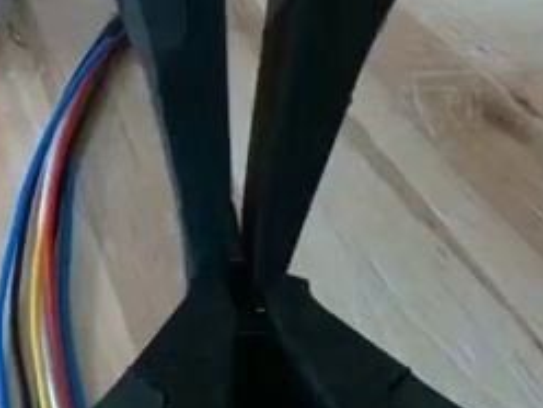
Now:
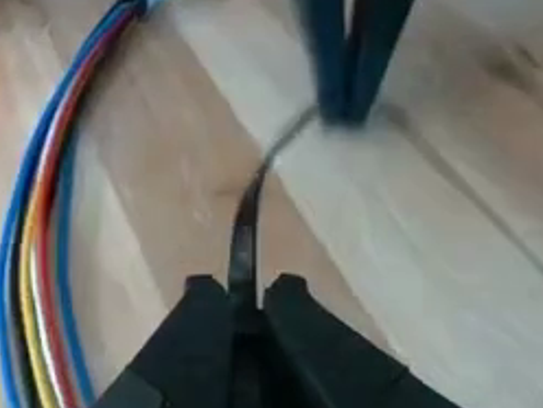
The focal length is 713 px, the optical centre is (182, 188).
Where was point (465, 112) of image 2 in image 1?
[458, 164]
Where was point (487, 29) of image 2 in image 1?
[484, 74]
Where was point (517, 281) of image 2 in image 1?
[506, 349]
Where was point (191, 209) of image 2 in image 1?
[174, 265]
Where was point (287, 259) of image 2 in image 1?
hidden
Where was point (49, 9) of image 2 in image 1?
[45, 52]
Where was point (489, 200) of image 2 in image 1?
[480, 260]
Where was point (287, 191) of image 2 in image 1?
hidden
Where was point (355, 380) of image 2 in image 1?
on the gripper
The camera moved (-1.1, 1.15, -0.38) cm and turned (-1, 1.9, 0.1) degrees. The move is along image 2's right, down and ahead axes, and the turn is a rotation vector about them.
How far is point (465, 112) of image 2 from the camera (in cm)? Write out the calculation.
In image 1: (458, 164)
Lens distortion: small
Corrected for the turn = (458, 164) rotated by (1, -1.9, -0.1) degrees = (431, 151)
Shift in y = 151 - 112 = 39 px
Pixels from centre = 151 - 188 = -37 px
Depth = (focal length * move down - pixels from centre * move ahead) / shift = (713 * 1.15 - (-37) * (-0.38)) / 39 = (819.95 - 14.06) / 39 = 805.89 / 39 = 20.7 cm
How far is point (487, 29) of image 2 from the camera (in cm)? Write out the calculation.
In image 1: (484, 74)
Lens distortion: small
Corrected for the turn = (484, 74) rotated by (1, -1.9, -0.1) degrees = (457, 62)
Shift in y = 62 - 29 = 33 px
Pixels from centre = 62 - 188 = -126 px
Depth = (focal length * move down - pixels from centre * move ahead) / shift = (713 * 1.15 - (-126) * (-0.38)) / 33 = (819.95 - 47.88) / 33 = 772.07 / 33 = 23.4 cm
